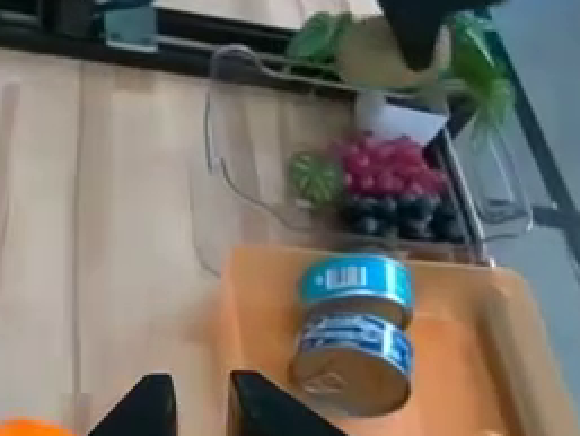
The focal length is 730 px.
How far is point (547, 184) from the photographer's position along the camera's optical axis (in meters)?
2.33

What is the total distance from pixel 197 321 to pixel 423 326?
20.0cm

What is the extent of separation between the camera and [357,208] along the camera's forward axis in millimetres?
644

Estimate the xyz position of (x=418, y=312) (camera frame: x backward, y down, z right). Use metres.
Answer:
(-0.653, 0.082, 0.106)

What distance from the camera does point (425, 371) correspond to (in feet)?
2.04

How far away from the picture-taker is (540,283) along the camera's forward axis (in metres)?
2.05

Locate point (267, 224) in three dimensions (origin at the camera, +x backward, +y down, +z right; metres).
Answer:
(-0.656, 0.006, -0.022)

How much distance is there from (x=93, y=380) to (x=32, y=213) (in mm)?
153

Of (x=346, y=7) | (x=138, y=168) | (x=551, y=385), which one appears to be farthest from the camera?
(x=346, y=7)

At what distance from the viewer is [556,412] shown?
582mm

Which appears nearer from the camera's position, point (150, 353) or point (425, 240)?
point (150, 353)

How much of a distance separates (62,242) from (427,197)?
309 mm

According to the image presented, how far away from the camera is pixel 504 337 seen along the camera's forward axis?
0.64 meters

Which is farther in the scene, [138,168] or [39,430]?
[138,168]

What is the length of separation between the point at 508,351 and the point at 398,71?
252 millimetres

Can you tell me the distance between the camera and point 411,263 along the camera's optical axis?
1.963 ft

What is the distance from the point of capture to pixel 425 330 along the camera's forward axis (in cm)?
64.7

